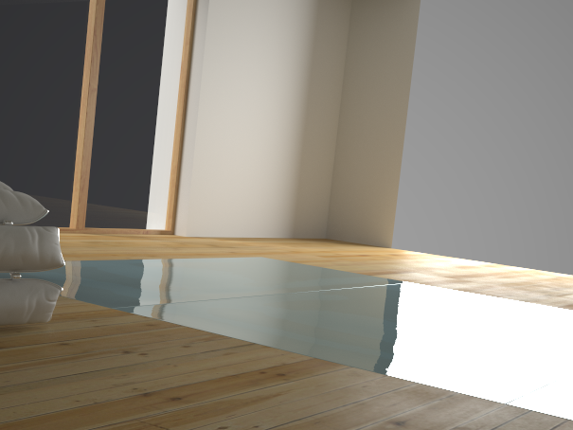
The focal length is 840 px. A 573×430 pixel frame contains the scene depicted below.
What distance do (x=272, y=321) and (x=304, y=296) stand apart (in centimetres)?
78

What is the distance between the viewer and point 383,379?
2.28 m

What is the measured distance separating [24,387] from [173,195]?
4.88 m

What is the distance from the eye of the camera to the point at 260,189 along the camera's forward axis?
737cm

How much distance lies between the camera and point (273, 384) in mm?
2092

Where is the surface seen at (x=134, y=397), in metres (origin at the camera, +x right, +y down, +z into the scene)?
(-0.34, 0.40, 1.83)

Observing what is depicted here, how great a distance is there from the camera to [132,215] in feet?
20.7

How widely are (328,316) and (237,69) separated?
13.1 feet

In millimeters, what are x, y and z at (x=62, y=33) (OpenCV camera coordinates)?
(-1479, -1198, 5612)

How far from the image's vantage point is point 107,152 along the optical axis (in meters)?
6.04

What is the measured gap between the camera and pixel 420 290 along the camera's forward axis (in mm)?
4595

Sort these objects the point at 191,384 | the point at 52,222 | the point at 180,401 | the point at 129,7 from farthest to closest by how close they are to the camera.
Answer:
the point at 129,7
the point at 52,222
the point at 191,384
the point at 180,401

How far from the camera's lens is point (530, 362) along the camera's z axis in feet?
9.10

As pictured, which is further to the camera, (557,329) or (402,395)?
(557,329)

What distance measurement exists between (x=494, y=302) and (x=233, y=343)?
2223 mm

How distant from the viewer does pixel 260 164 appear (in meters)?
7.33

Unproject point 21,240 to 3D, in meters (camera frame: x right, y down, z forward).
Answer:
(-0.74, 0.07, 2.35)

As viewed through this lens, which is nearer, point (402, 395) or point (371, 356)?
point (402, 395)

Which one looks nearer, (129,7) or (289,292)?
(289,292)

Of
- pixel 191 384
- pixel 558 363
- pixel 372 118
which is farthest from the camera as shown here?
pixel 372 118

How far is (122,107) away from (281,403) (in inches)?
178

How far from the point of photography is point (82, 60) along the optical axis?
18.9 ft

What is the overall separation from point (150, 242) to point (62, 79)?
1.24 m
